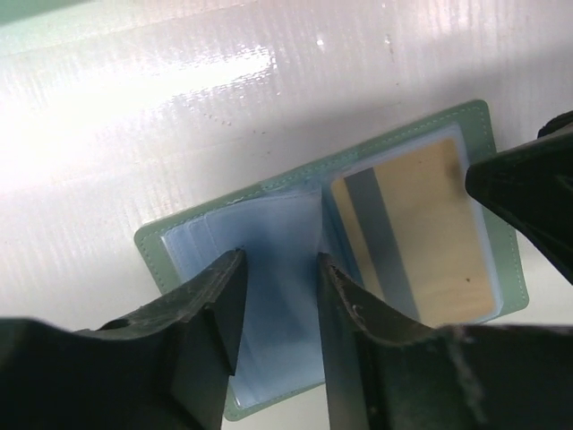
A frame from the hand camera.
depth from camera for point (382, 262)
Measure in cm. 16.0
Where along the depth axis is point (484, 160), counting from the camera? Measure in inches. 4.8
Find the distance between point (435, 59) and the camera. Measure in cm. 14.2
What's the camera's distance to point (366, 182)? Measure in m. 0.150
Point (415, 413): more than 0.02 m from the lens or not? yes
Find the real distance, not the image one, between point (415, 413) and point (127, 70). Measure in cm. 14.4
